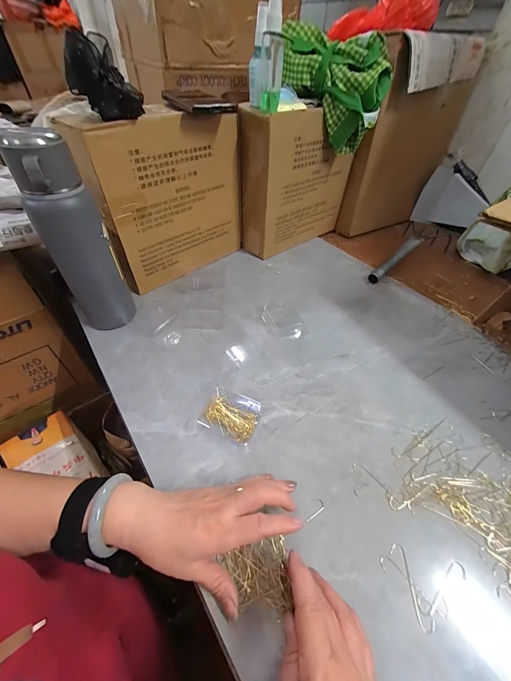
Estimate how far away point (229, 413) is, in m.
0.36
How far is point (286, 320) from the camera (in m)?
0.50
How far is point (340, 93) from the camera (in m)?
0.47
